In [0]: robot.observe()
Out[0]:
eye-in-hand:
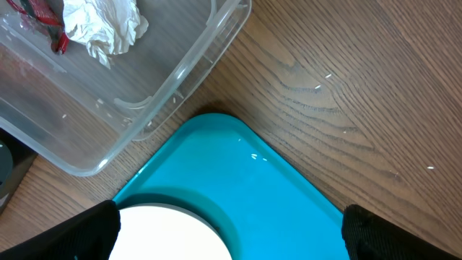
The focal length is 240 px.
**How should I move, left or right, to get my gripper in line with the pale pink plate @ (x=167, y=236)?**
Going by the photo, left.

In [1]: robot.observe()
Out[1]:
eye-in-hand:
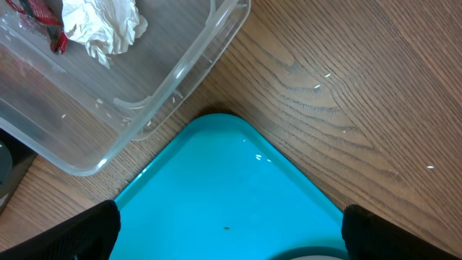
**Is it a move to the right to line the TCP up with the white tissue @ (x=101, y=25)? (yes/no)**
No.

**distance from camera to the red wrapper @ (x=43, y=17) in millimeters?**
Roughly 218mm.

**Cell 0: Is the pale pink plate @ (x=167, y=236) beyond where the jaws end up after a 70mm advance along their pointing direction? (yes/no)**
Yes.

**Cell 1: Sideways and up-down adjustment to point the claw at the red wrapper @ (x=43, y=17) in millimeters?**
Move the gripper 177mm left and 72mm up.

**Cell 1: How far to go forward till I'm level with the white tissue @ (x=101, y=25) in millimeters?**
136mm forward.

